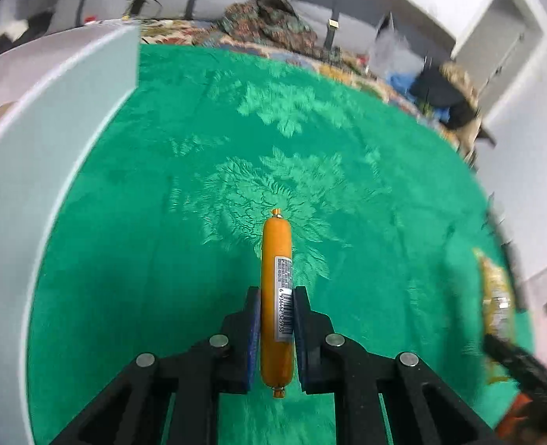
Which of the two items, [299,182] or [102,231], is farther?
[299,182]

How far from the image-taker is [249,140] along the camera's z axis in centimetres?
25.4

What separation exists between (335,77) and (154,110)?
72.5 cm

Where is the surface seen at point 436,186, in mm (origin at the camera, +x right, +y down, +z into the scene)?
(293, -69, 361)

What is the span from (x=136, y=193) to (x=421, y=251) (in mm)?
300

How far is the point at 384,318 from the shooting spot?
0.182m

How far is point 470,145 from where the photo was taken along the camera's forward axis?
943 millimetres

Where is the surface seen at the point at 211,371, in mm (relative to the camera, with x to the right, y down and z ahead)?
(-19, 44, 60)

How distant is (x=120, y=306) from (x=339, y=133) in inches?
13.14

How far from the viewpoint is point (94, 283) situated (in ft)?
0.418

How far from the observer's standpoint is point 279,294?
0.109m

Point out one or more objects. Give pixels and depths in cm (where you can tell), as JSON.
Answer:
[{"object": "peanut bag", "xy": [498, 296]}, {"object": "tall white box", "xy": [38, 182]}, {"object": "orange sausage stick", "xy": [276, 260], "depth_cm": 12.2}, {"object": "green tablecloth", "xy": [351, 182], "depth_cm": 27.0}]

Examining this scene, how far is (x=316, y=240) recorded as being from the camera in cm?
20.5

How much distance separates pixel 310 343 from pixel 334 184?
0.678 ft

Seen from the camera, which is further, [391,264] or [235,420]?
[391,264]

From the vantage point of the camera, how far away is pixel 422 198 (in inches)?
12.31

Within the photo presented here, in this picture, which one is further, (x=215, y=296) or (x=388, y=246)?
(x=388, y=246)

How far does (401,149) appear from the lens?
1.261 feet
